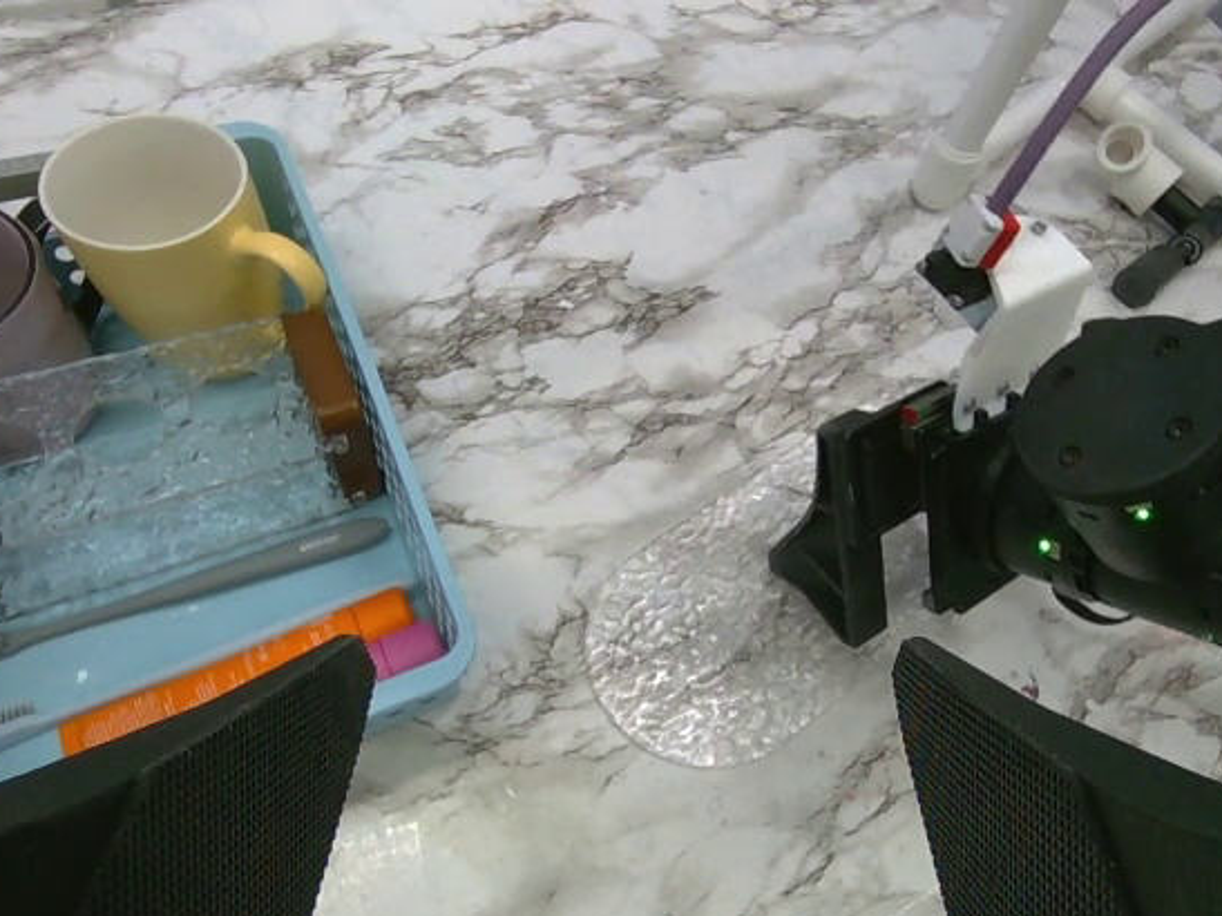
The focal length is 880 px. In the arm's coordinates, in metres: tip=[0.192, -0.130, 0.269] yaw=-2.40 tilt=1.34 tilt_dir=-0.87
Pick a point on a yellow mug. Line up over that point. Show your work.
Yellow mug: pixel (161, 202)
Going straight down, the gripper lands at: (559, 852)
Error right in the picture ≈ -0.195 m
Error up in the picture ≈ 0.263 m
Picture right, in the arm's axes = (cos(yaw), sin(yaw)) = (cos(-2.40), sin(-2.40)) = (-0.737, -0.675)
Picture up, in the arm's axes = (-sin(yaw), cos(yaw)) = (0.675, -0.737)
Move = error right * picture right + error up * picture up = -0.195 * (-0.737, -0.675) + 0.263 * (0.675, -0.737) = (0.321, -0.062) m
New position = tip + move = (0.192, -0.130) + (0.321, -0.062) = (0.513, -0.192) m
Length of the move = sqrt(0.321^2 + (-0.062)^2) = 0.327 m
Lined up to begin with (within 0.02 m)? 0.327 >= 0.02, so no
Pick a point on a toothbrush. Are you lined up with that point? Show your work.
Toothbrush: pixel (197, 586)
Going straight down, the gripper lands at: (559, 852)
Error right in the picture ≈ -0.171 m
Error up in the picture ≈ 0.112 m
Picture right, in the arm's axes = (cos(yaw), sin(yaw)) = (cos(-2.40), sin(-2.40)) = (-0.737, -0.675)
Picture up, in the arm's axes = (-sin(yaw), cos(yaw)) = (0.675, -0.737)
Move = error right * picture right + error up * picture up = -0.171 * (-0.737, -0.675) + 0.112 * (0.675, -0.737) = (0.202, 0.033) m
New position = tip + move = (0.192, -0.130) + (0.202, 0.033) = (0.394, -0.097) m
Length of the move = sqrt(0.202^2 + 0.033^2) = 0.205 m
Lined up (within 0.02 m)? 0.205 >= 0.02, so no
